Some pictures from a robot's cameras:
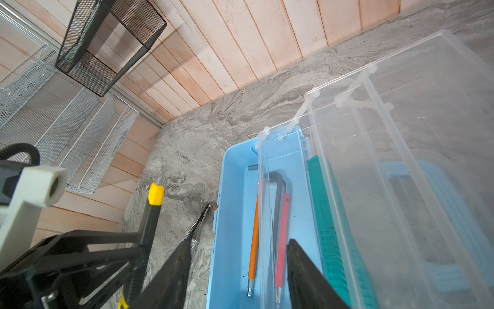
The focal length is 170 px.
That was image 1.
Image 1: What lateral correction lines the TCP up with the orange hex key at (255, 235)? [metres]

Right by 0.037 metres

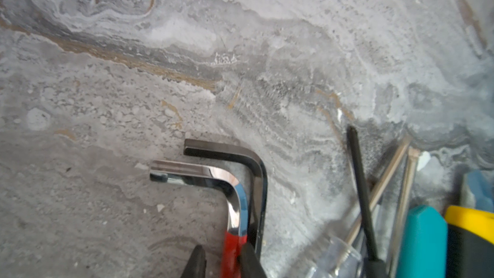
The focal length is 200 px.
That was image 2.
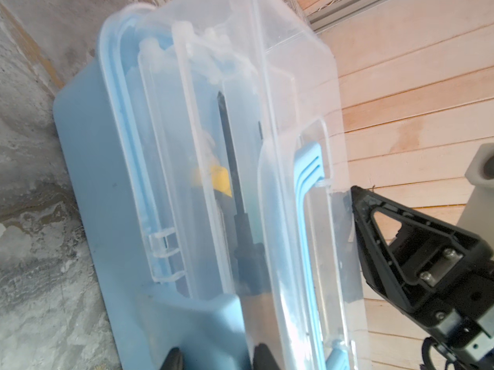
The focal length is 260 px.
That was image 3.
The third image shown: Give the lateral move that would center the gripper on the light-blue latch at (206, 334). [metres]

Left by 0.003 metres

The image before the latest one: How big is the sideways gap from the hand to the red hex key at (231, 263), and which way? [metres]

Right by 0.005 metres

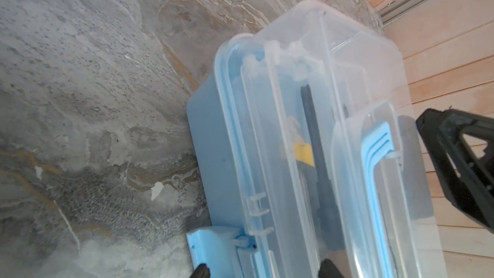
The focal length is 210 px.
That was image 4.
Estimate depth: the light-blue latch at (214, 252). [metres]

Approximately 0.148 metres

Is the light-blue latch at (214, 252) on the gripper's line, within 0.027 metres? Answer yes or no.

No

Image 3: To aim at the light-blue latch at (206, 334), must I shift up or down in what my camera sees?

Up

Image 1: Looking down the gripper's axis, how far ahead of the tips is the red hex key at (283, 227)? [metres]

Approximately 0.133 metres

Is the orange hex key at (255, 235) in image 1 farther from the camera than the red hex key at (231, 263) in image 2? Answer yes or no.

Yes

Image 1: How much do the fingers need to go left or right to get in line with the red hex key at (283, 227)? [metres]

Right by 0.080 metres

